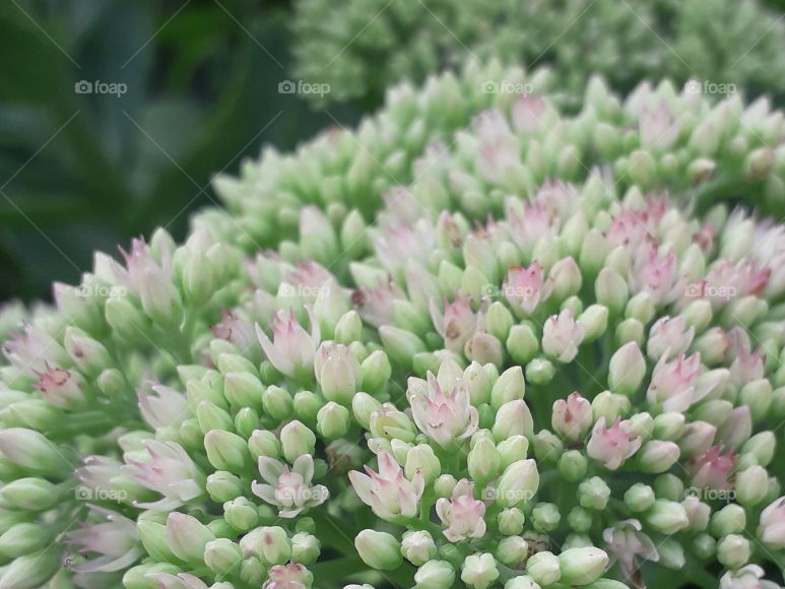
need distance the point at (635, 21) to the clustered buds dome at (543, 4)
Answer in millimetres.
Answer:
17 mm
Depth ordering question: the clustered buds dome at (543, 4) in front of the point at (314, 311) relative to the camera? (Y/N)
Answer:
N
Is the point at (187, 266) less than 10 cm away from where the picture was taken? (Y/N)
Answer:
N
